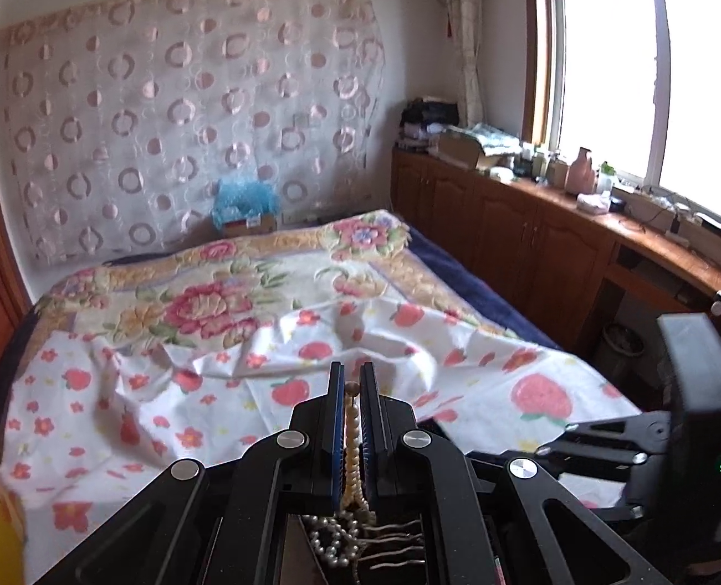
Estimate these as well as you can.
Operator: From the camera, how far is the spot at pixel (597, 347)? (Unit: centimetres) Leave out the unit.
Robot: 133.0
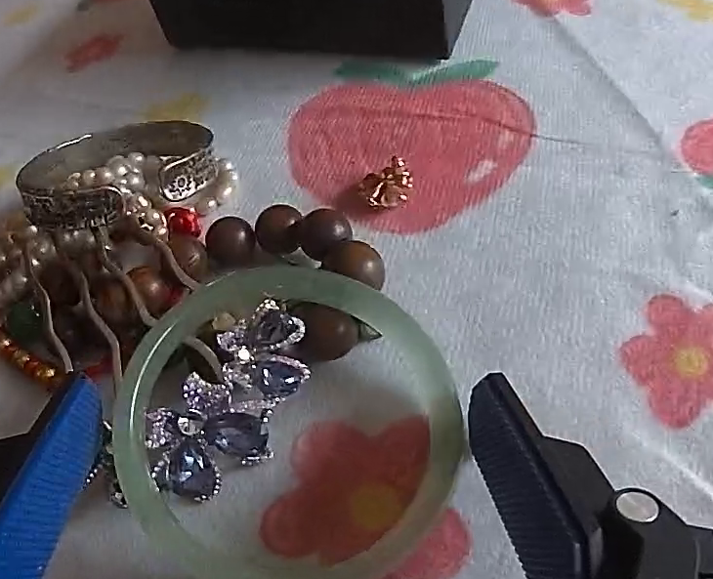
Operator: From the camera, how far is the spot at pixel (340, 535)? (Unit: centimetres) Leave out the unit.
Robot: 11.9
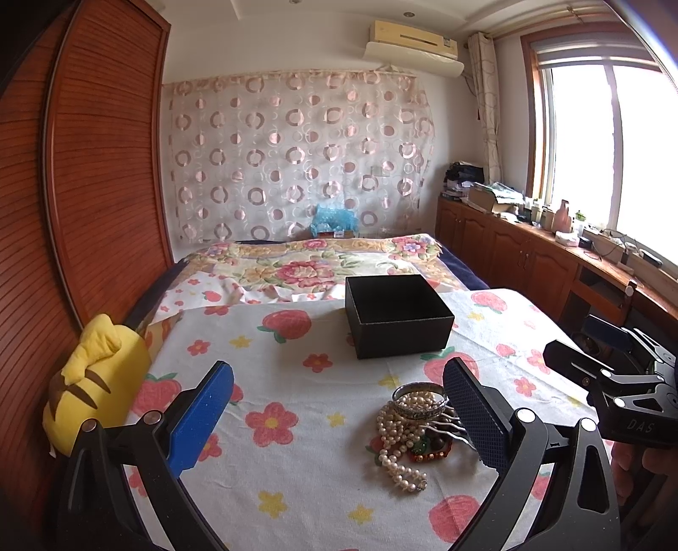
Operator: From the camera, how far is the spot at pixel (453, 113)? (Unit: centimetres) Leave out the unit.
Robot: 183.5
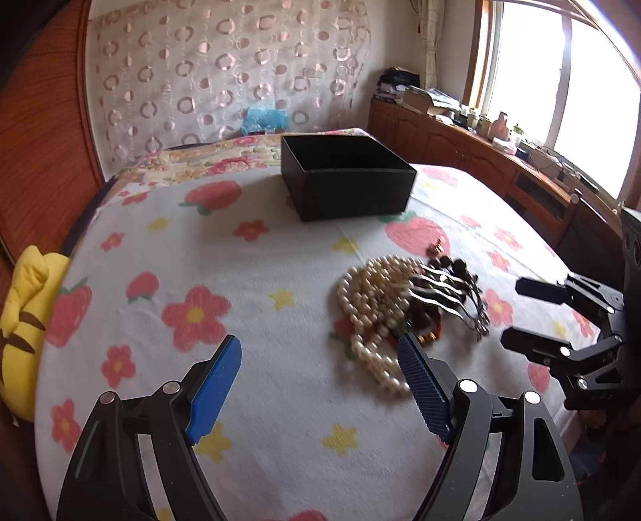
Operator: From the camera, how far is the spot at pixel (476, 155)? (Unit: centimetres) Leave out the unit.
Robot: 111.6
